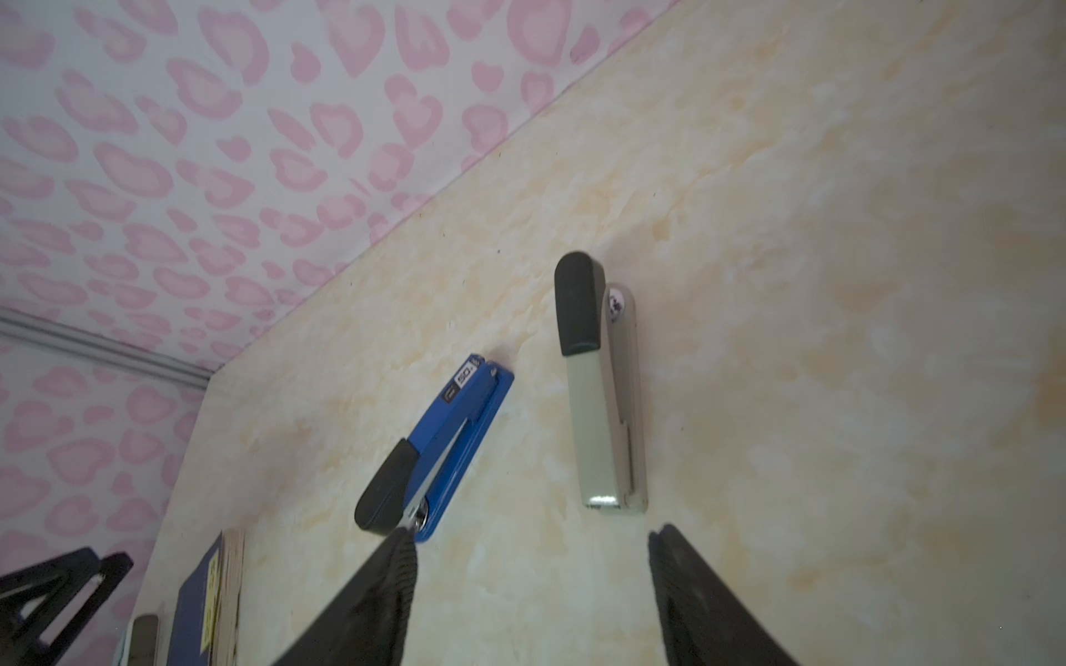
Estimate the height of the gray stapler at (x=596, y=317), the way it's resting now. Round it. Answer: 7 cm
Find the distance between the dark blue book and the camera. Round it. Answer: 41 cm
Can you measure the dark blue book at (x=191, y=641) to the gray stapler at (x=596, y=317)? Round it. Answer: 56 cm
